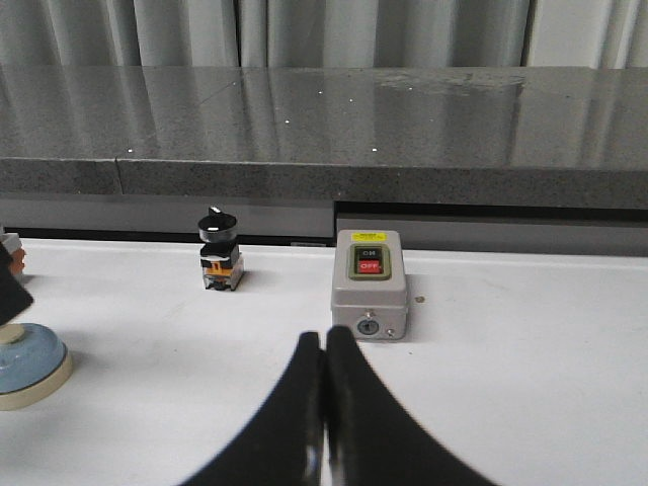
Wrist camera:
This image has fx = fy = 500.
Q1. Compute the depth of the surface at 238,346 in camera coordinates.
A1. 0.396 meters

Q2. How much farther than the surface at 630,403 is the surface at 248,222 from the camera?
A2. 0.205 meters

Q3. camera to the surface at 406,27 distance pls
A3. 1.088 meters

Q4. does the surface at 548,46 exceed 0.7 meters in distance from the camera
A4. Yes

Q5. Estimate the camera's range to the surface at 464,53.
A5. 1.072 meters

Q6. Guess how far the surface at 377,315 is from the lens.
A6. 0.382 meters

